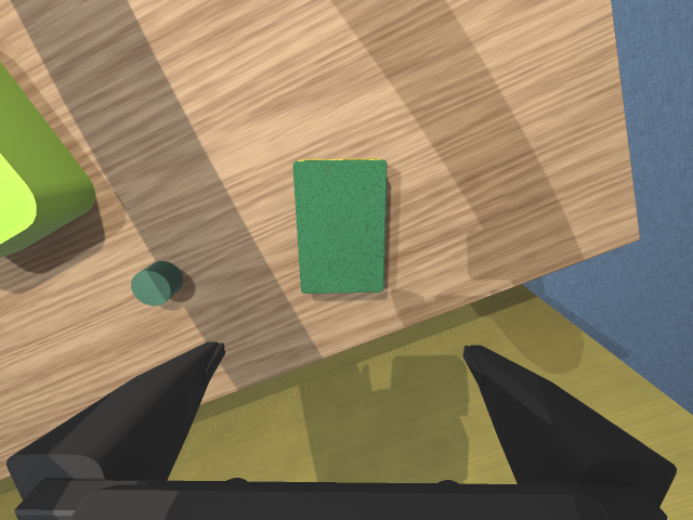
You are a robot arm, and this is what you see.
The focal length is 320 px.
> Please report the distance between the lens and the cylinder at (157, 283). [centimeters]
I'd estimate 28.4 cm.
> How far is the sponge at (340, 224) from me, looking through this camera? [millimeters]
258 mm, roughly.
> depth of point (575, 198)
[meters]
Close to 0.292 m.
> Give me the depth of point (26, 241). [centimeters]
About 27.1 cm from the camera.
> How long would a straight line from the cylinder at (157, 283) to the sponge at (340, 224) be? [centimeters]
My estimate is 17.0 cm.
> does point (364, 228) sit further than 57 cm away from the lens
no
